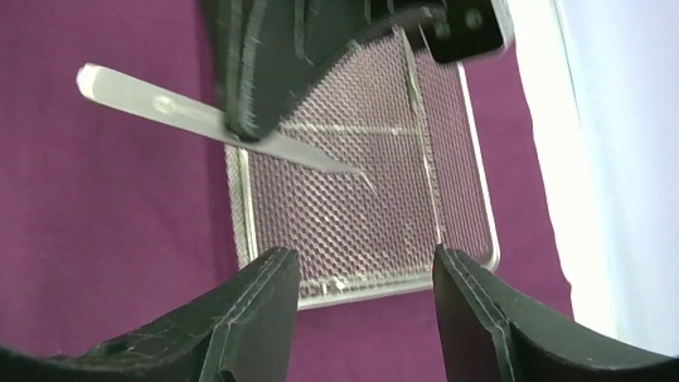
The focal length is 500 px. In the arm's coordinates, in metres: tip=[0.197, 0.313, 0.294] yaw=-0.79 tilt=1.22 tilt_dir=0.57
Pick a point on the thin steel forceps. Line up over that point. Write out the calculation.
Thin steel forceps: pixel (180, 116)
Going straight down, the gripper lands at: (180, 304)
Error right in the picture: about -0.054 m
Error up in the picture: about 0.032 m
Picture right, in the arm's axes = (cos(yaw), sin(yaw)) = (cos(-0.79), sin(-0.79)) = (0.704, -0.710)
Picture up, in the arm's axes = (-sin(yaw), cos(yaw)) = (0.710, 0.704)
Move = error right * picture right + error up * picture up = -0.054 * (0.704, -0.710) + 0.032 * (0.710, 0.704) = (-0.015, 0.061) m
Goal = tip + move = (0.197, 0.313) + (-0.015, 0.061) = (0.182, 0.374) m
Length of the move = sqrt((-0.015)^2 + 0.061^2) = 0.063 m
Lined up before the move (within 0.02 m)? 0.063 >= 0.02, so no
